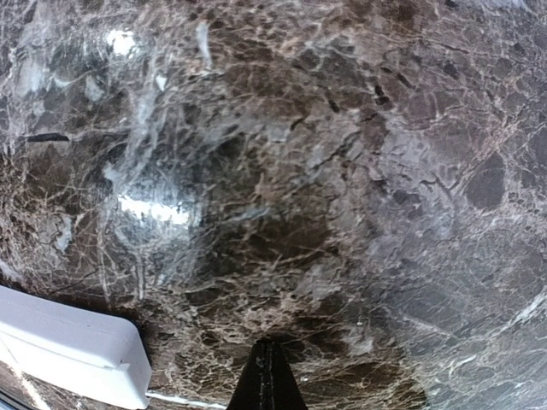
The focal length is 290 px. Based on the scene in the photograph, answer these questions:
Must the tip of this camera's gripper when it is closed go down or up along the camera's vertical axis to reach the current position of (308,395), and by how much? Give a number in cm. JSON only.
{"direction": "down", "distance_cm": 2.9}

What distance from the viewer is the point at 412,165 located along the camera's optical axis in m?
0.067

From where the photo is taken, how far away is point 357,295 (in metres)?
0.083

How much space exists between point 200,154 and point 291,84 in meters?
0.026

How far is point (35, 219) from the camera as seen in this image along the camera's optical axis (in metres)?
0.076

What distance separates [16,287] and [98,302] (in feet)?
0.154

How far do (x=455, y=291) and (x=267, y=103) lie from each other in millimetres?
85

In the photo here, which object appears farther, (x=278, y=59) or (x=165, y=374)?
(x=165, y=374)

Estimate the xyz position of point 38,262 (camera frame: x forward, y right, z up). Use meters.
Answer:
(0.084, -0.083, -0.021)

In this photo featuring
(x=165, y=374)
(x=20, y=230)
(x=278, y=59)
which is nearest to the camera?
(x=278, y=59)

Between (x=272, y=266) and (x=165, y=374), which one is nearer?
(x=272, y=266)

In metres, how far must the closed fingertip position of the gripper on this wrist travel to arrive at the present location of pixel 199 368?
0.029

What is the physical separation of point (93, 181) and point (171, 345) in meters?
0.064

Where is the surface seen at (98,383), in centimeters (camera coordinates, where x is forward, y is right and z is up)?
(7.6, -5.7, -6.0)

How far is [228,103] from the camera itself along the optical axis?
0.063 meters

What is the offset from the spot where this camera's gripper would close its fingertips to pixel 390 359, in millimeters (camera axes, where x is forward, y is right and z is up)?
(2, 48, -8)

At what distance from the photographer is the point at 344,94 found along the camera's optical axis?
2.40 inches

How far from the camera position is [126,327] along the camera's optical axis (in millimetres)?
85

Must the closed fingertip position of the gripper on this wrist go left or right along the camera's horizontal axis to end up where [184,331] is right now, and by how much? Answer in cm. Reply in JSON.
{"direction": "left", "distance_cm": 2.8}

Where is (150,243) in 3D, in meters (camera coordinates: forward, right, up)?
(0.078, -0.032, -0.011)

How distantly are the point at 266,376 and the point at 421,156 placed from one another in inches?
2.78

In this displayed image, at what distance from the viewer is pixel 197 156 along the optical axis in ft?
0.222

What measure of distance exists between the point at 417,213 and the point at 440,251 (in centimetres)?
1.7

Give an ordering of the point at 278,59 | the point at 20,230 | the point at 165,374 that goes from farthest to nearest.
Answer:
the point at 165,374
the point at 20,230
the point at 278,59

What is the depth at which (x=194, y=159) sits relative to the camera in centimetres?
6.8

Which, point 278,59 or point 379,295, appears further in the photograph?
point 379,295

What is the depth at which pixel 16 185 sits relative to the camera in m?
0.072
